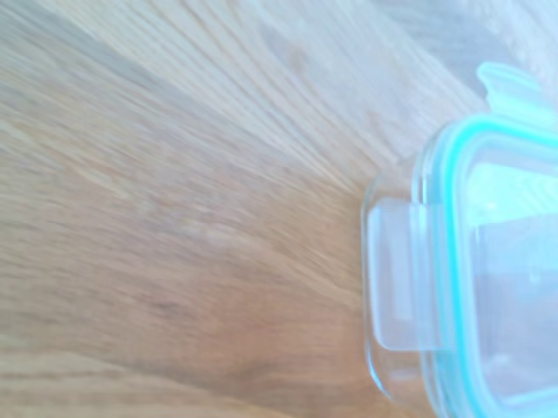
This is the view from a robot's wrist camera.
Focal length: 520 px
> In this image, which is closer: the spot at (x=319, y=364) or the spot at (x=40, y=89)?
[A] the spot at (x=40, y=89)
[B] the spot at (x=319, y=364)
[A]
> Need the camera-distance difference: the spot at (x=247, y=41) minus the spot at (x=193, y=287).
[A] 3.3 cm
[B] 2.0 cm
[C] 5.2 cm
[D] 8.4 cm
[A]
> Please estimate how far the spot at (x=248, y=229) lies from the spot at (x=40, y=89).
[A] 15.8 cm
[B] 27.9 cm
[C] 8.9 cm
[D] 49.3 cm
[C]
